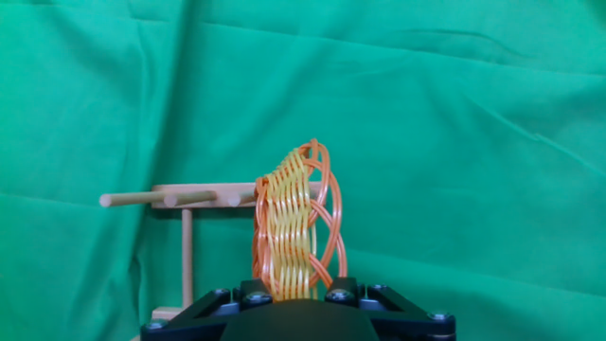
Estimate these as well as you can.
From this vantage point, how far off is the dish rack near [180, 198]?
About 13.3 inches from the camera.
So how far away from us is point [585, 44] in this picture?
About 14.4 inches.
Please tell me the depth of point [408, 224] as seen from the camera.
Roughly 14.9 inches.
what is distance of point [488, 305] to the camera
Roughly 14.6 inches.
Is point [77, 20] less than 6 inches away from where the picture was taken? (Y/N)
N.
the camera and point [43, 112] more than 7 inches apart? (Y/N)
Y.
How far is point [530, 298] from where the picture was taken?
Close to 14.4 inches.
